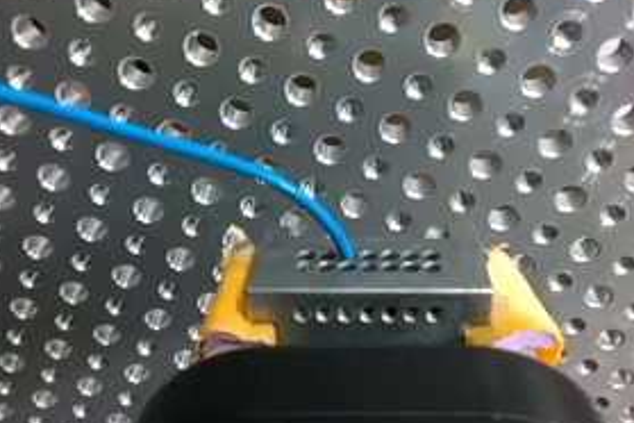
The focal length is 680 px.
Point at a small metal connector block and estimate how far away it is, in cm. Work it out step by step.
Location: (398, 296)
Endpoints: (248, 292), (491, 292)
Size in pixels = 491 - 248 = 243 px
Real size: about 3.9 cm
Depth = focal length * real size / size in pixels = 680 * 3.9 / 243 = 10.9 cm
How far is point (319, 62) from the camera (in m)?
0.181
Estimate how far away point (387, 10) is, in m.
0.178
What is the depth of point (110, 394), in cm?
25.2
